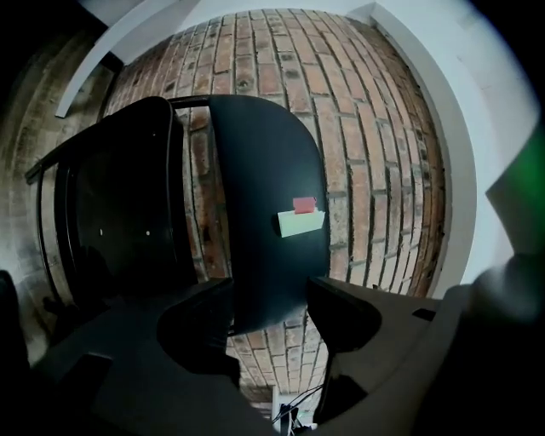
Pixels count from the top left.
Who is nearer to the camera, point (264, 235) or point (197, 232)? Use a full sentence.
Point (264, 235) and point (197, 232) differ in depth, and the closer of them is point (264, 235).
What's the distance to the red-and-pale sticker at (301, 215) from the camera position? Tell me briefly.
The red-and-pale sticker at (301, 215) sits 201 millimeters from the camera.
Point (203, 140) or point (319, 216), which one's closer? Use a full sentence.
From the camera's viewpoint, the closer of point (319, 216) and point (203, 140) is point (319, 216).
In three-dimensional space, how far apart are the red-and-pale sticker at (301, 215) and point (203, 140)? Use a full sentence.
In the real scene, the red-and-pale sticker at (301, 215) and point (203, 140) are separated by 259 millimeters, point to point.
How far from the camera would you say point (288, 259) is? Use a full sentence.
In this image, the depth of point (288, 259) is roughly 203 millimeters.
Give the 3D distance separating point (319, 216) and point (338, 115). Tell me briefly.
The straight-line distance between point (319, 216) and point (338, 115) is 243 millimeters.
